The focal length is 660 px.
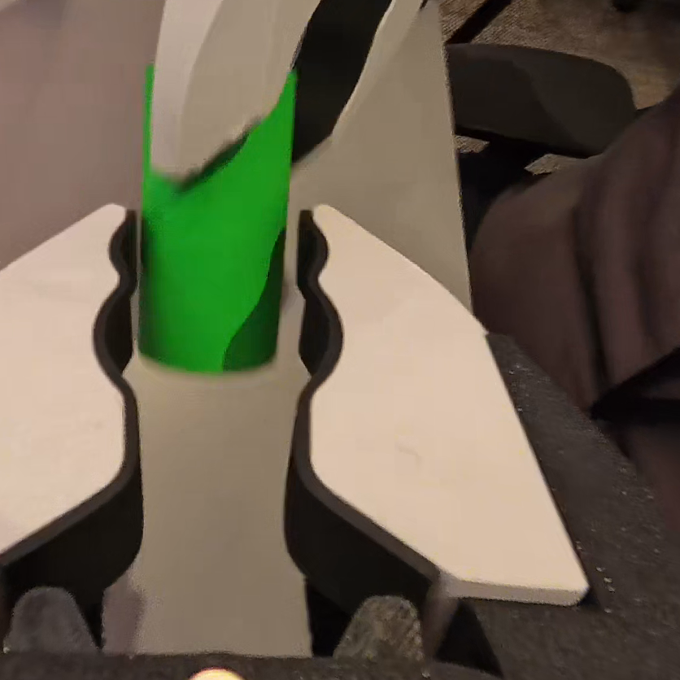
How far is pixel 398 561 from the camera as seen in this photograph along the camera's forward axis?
71 millimetres

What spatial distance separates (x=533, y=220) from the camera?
48.3 centimetres

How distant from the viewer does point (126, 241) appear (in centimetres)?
11.0

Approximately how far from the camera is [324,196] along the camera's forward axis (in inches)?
13.34

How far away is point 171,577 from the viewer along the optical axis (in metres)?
0.278

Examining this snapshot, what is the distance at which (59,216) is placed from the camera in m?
0.272

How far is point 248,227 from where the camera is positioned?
12.0 cm
